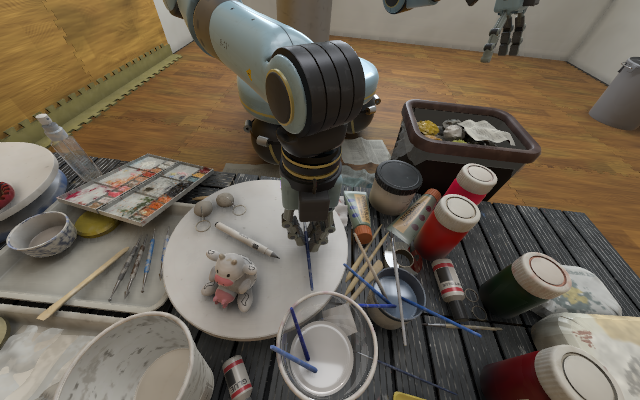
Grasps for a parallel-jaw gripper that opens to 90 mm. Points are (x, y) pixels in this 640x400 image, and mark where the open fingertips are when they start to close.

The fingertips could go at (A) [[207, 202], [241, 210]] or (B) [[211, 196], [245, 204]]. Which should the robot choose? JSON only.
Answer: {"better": "B", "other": "blocked"}

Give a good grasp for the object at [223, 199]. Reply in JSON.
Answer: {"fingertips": [[223, 190], [229, 217]]}

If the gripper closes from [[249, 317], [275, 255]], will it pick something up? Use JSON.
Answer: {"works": false, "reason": "misses"}

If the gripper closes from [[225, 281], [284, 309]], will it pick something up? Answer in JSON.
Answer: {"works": false, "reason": "finger_hits_object"}

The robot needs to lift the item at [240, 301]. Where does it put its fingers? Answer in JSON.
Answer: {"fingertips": [[201, 262], [257, 287]]}

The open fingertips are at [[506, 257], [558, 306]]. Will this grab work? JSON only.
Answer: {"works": true}

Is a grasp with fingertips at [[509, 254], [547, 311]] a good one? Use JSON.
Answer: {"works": true}

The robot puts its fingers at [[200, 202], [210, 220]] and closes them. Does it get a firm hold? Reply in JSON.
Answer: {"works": true}

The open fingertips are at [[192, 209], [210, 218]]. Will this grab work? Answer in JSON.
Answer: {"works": true}

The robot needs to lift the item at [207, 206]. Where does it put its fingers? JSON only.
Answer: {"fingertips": [[194, 203], [212, 221]]}

